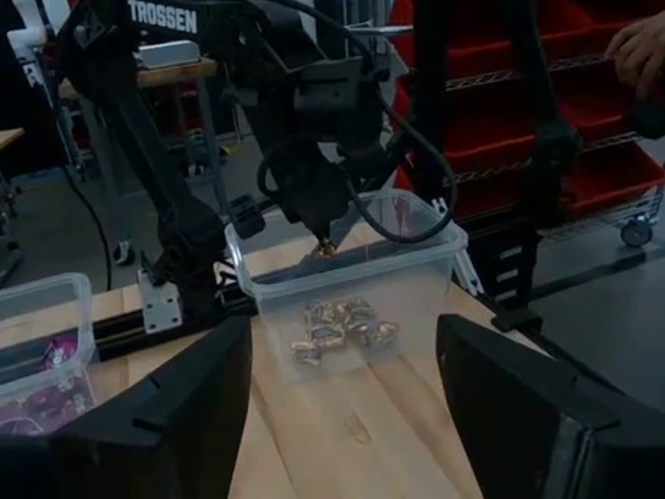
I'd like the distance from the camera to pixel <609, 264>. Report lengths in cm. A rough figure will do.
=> 228 cm
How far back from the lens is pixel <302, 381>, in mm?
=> 547 mm
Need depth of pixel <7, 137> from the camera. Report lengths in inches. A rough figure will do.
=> 88 in
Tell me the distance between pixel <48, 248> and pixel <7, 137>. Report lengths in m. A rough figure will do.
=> 0.74 m
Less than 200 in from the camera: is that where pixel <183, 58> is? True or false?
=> True
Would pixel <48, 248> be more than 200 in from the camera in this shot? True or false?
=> False
